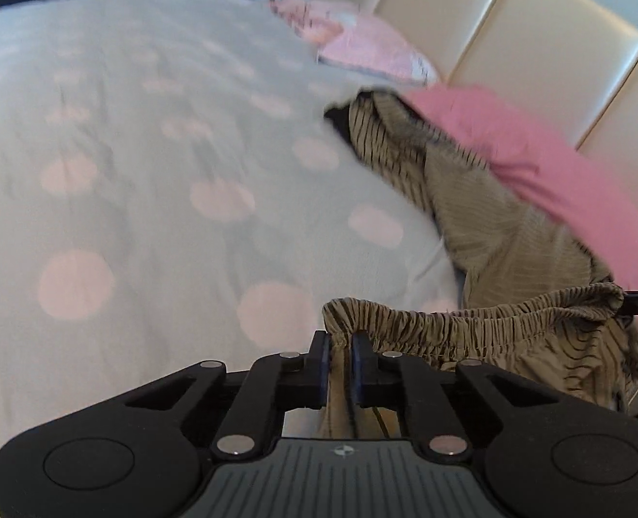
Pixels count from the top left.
Comparing point x=376, y=290 with point x=447, y=126, the nearer to the camera is point x=376, y=290.
Point x=614, y=211 sits 56.9 cm from the camera.
The camera is separated from the bedspread near x=122, y=147 by 38.1 cm.
